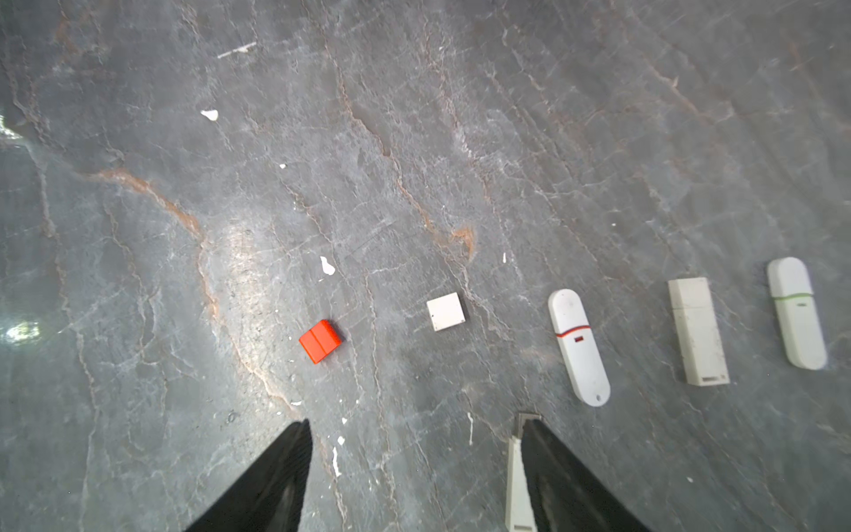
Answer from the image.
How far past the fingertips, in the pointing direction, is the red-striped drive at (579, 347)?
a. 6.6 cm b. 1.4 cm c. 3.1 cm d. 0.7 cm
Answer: a.
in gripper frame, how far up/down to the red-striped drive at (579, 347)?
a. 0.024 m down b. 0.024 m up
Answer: a.
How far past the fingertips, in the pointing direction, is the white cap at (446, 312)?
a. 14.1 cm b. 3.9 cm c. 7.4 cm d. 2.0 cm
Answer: c.
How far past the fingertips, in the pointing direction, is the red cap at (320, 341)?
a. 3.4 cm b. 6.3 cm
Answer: b.
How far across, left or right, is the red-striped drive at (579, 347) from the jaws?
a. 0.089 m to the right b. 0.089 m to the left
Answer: a.
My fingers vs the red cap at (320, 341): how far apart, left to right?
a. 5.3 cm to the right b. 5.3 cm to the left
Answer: b.
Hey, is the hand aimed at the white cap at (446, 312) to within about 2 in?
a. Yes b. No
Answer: a.
